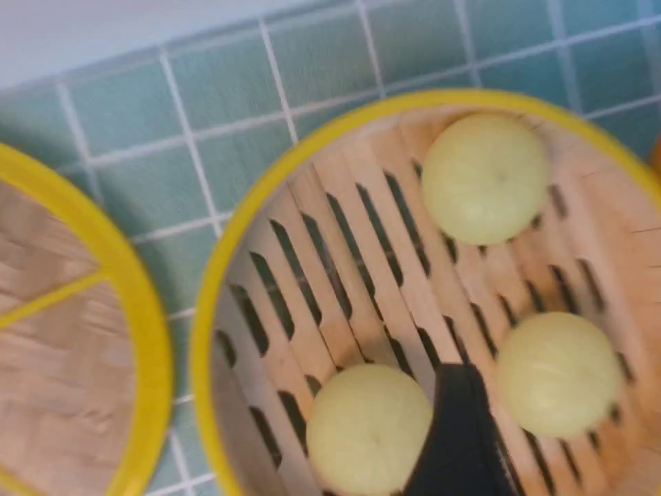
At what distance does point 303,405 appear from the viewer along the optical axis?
0.944ft

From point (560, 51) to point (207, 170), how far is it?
0.20m

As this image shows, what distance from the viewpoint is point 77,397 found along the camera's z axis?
29.3 centimetres

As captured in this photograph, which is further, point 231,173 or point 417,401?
point 231,173

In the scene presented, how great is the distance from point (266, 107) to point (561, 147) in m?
0.15

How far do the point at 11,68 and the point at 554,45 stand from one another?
274 millimetres

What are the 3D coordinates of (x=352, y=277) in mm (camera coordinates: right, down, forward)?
(11, 14, 292)

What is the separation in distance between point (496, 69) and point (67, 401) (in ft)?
0.89

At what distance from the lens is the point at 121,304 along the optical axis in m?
0.30

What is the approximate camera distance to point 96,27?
29.3 cm

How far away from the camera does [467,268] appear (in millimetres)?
292

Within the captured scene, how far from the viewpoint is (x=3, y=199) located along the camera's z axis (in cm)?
28.9

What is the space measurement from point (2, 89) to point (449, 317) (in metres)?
0.23

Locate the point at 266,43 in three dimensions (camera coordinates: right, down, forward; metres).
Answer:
(-0.032, -0.104, 0.323)

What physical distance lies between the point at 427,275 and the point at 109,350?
0.15 metres

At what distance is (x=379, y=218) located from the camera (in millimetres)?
290

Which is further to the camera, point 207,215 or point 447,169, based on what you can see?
point 207,215

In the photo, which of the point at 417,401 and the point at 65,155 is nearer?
the point at 417,401

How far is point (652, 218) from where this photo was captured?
0.27 m

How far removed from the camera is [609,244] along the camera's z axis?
28.1cm

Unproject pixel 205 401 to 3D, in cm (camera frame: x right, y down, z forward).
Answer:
(-5.1, 6.3, 26.0)
